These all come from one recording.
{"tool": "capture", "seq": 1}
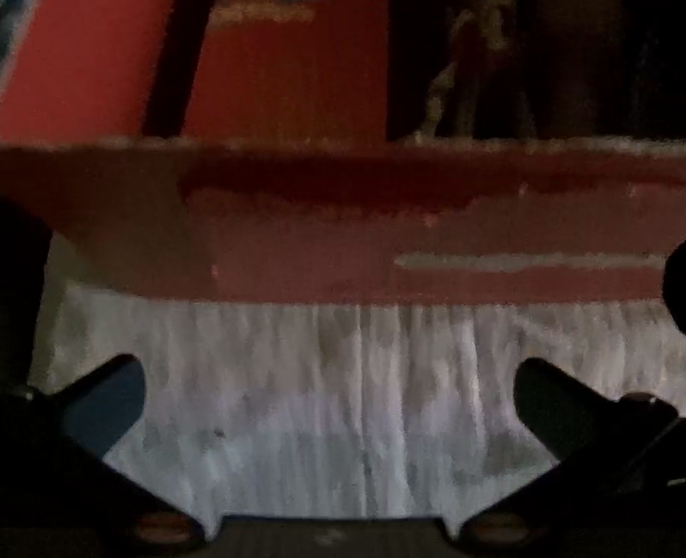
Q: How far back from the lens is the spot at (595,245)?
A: Roughly 0.150 meters from the viewpoint.
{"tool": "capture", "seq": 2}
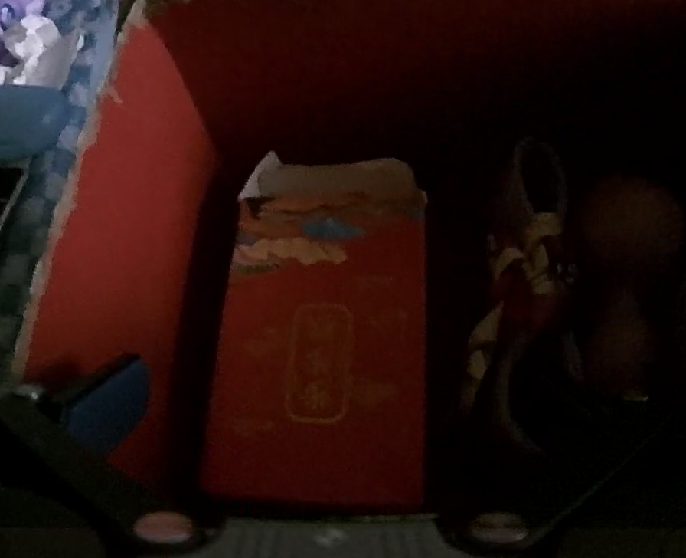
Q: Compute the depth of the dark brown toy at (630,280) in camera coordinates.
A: Somewhere near 0.209 meters.
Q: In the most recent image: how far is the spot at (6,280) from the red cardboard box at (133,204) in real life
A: Around 0.195 meters, point to point.
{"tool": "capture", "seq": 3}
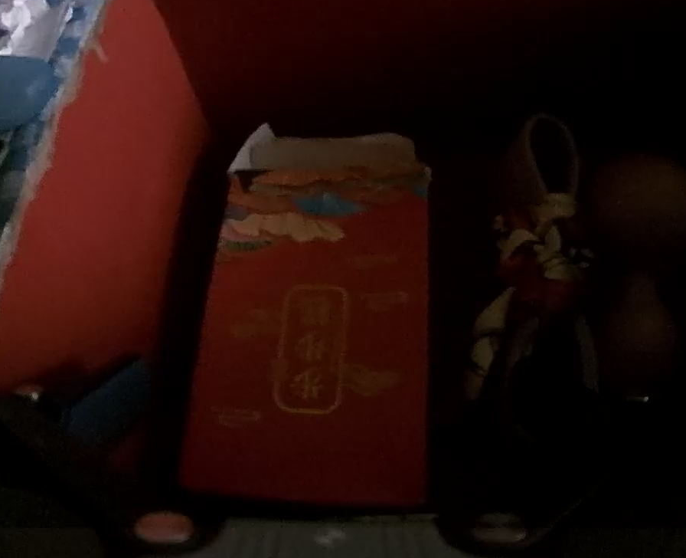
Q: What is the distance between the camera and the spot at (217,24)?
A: The camera is 0.204 meters from the spot at (217,24).
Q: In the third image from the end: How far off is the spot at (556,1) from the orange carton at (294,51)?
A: ~0.120 meters
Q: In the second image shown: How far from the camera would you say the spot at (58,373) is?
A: Maybe 0.143 meters.
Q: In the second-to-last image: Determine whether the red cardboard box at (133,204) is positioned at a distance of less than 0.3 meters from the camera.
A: Yes
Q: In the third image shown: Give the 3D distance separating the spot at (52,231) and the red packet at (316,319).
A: Estimated: 0.093 meters.
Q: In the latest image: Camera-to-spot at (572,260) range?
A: Roughly 0.191 meters from the viewpoint.
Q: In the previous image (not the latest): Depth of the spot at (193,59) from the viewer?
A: Somewhere near 0.222 meters.
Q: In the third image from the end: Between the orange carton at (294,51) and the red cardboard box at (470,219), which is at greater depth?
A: The orange carton is the farther one.
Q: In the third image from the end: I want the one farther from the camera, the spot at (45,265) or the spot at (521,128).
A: The spot at (45,265) is further.
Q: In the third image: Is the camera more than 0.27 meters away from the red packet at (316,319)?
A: No
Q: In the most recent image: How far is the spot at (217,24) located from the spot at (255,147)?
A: Around 0.058 meters.
